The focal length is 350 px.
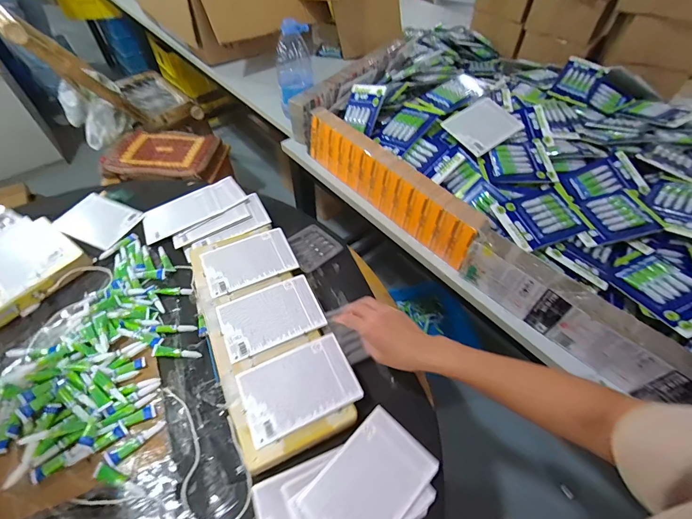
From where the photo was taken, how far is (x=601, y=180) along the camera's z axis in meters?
0.75

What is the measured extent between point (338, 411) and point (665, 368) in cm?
46.8

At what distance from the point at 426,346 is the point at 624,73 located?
1121 mm

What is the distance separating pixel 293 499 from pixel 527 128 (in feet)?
2.85

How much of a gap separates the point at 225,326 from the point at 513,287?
0.51 meters

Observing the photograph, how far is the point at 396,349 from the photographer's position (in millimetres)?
467

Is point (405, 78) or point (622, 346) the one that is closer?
point (622, 346)

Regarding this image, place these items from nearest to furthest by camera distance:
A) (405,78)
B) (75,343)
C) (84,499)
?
(84,499), (75,343), (405,78)

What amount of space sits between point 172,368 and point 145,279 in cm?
20.2

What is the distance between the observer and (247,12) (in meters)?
1.15

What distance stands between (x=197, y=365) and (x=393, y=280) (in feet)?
4.05

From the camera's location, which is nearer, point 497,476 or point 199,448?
point 199,448

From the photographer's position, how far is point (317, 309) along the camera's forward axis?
0.62m

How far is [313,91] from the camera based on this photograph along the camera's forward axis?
36.83 inches

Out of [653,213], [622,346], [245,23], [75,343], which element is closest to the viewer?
[622,346]

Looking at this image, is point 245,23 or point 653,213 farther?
point 245,23

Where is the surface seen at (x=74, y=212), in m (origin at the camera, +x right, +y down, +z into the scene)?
(-0.609, -0.106, 0.786)

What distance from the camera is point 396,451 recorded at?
1.649ft

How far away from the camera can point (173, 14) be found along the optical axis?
4.018 feet

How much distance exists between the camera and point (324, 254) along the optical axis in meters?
0.75

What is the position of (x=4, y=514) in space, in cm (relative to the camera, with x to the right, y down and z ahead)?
(-44.8, 33.4, 45.9)

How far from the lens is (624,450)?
282 millimetres

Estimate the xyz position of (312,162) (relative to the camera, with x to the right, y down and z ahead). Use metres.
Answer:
(-0.088, -0.257, 0.926)
